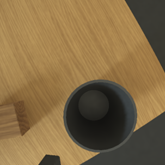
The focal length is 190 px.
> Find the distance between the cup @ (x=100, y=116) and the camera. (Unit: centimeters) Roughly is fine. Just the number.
31
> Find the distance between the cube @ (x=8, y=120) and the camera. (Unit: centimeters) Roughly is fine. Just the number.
26
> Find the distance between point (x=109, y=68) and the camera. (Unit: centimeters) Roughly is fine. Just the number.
31
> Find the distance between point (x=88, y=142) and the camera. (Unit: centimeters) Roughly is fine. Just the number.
21
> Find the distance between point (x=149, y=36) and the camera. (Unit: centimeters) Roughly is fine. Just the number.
32
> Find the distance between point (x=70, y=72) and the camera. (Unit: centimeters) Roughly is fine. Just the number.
31
